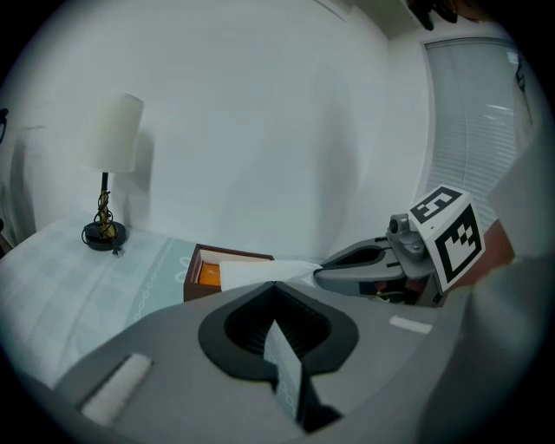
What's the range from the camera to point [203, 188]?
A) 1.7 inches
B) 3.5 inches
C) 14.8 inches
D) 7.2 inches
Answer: C) 14.8 inches
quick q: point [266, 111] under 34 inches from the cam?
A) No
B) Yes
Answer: B) Yes
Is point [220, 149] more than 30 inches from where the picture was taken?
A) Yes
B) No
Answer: B) No
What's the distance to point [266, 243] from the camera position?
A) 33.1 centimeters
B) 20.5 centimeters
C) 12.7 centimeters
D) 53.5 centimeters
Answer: D) 53.5 centimeters
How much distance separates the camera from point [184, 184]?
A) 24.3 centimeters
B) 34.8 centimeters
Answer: B) 34.8 centimeters
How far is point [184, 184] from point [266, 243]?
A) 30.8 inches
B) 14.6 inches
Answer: B) 14.6 inches
